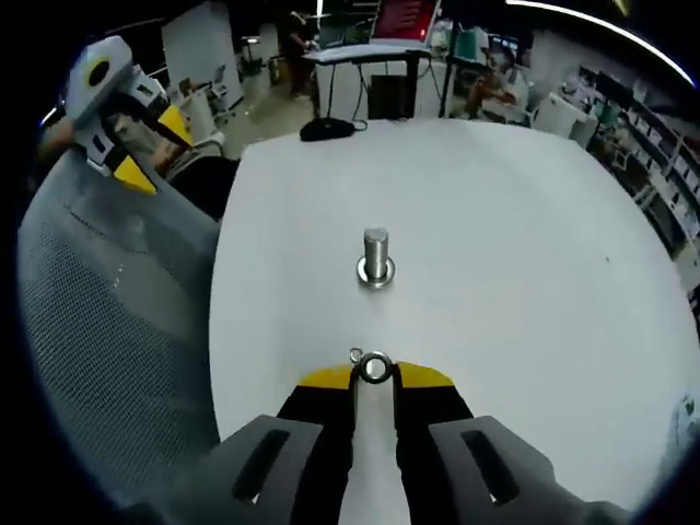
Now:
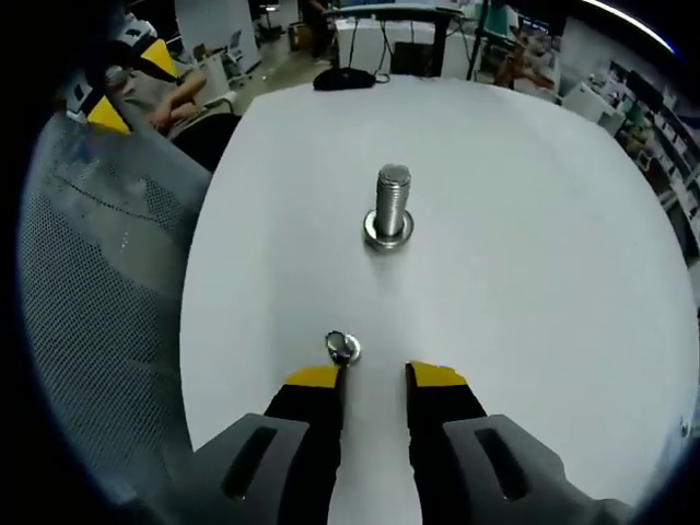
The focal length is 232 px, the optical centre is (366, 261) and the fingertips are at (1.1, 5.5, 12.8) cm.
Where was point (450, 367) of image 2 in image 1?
[437, 369]
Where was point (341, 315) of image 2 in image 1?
[343, 340]
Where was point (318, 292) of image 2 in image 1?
[324, 324]
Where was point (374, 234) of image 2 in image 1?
[365, 277]
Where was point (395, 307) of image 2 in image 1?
[385, 332]
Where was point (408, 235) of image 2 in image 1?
[392, 276]
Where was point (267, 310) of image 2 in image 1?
[283, 338]
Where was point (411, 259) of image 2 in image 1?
[397, 295]
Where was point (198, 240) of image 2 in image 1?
[216, 283]
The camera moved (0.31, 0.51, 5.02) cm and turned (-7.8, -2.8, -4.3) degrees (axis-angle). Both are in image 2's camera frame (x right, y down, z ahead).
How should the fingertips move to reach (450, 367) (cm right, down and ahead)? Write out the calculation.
In image 1: (437, 369)
Lens distortion: too large to triangulate
Estimated depth ≈ 13.8 cm
Right of the camera ≈ 5.6 cm
Down from the camera ≈ 7.1 cm
From the fingertips = (right, down, depth) - fingertips = (5.6, 7.1, 13.8) - (1.1, 5.5, 12.8) = (4.5, 1.6, 1.0) cm
Between the fingers? maybe
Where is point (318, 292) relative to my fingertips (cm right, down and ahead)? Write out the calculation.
In image 1: (324, 324)
Lens distortion: too large to triangulate
Estimated depth ≈ 16.4 cm
Right of the camera = (x - centre x) · depth / focal length = (318 - 366) · 16.4 / 232 = -3.4 cm
Down from the camera = (y - centre y) · depth / focal length = (292 - 261) · 16.4 / 232 = 2.2 cm
From the fingertips = (right, down, depth) - fingertips = (-3.4, 2.2, 16.4) - (1.1, 5.5, 12.8) = (-4.5, -3.3, 3.6) cm
Between the fingers? no
